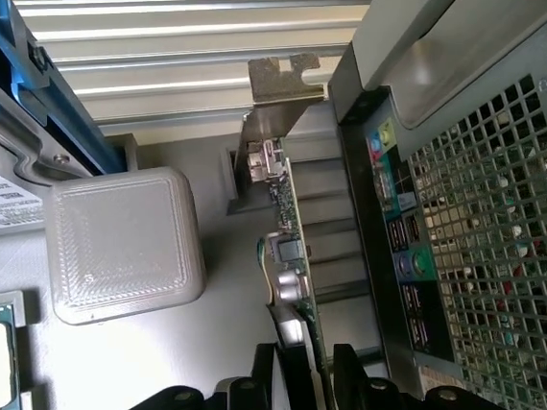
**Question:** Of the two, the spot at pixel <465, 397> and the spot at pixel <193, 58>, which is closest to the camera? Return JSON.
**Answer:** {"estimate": "spot at pixel <465, 397>"}

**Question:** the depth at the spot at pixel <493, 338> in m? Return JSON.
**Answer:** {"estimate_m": 0.143}

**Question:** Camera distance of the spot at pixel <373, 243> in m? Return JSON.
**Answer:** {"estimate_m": 0.212}

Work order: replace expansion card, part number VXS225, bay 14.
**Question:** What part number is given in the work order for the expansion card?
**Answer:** The part number given is VXS225.

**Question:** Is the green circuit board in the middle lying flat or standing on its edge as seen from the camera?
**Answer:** It is standing on its edge.

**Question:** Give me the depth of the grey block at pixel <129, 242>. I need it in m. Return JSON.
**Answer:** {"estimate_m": 0.074}

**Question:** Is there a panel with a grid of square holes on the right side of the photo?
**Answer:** Yes, a metal panel with a grid of square holes is on the right.

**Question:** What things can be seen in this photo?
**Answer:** A circuit board with a metal bracket, a pale rounded rectangular container, a perforated metal panel, coloured ports, a blue part and black gripper fingers

